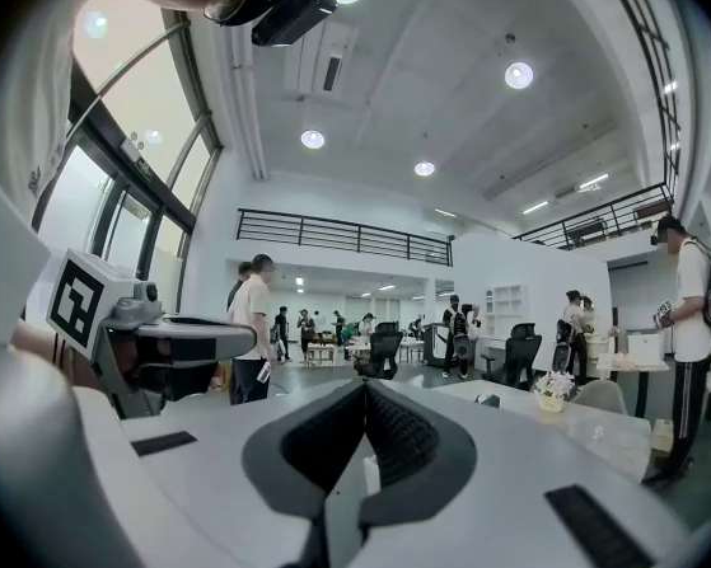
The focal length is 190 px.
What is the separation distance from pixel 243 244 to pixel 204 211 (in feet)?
4.141

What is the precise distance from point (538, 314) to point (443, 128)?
4.992 metres

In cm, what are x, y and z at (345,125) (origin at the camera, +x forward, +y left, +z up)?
(417.3, 31.6, 413.7)

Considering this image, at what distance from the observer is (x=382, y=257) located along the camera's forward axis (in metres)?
5.097

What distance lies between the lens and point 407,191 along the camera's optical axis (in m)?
5.748

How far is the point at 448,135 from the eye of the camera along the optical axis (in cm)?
405.5

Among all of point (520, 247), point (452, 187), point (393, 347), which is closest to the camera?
point (393, 347)

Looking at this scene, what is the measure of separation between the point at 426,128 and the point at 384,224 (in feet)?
9.448

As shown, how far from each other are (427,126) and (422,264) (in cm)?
381.5

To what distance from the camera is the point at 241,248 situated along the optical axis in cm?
413.8

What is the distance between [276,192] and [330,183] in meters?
1.523

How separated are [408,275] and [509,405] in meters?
4.595

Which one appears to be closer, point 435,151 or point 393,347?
point 393,347

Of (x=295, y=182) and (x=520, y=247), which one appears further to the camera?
(x=295, y=182)

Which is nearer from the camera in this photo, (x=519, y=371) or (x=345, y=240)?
(x=519, y=371)

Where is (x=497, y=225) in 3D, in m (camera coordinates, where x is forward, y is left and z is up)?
(6.692, -5.949, 2.486)

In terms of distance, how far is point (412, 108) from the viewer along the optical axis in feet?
11.478

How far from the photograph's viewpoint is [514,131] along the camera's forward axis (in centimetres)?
334.6

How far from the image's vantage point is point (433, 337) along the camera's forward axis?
437.9 cm

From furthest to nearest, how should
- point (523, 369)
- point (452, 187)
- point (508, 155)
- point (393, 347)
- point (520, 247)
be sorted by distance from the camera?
1. point (452, 187)
2. point (508, 155)
3. point (520, 247)
4. point (393, 347)
5. point (523, 369)

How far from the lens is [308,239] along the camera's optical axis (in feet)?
15.456

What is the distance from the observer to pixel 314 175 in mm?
5043

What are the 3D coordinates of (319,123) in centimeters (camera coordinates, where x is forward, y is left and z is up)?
(414.0, 97.9, 417.0)
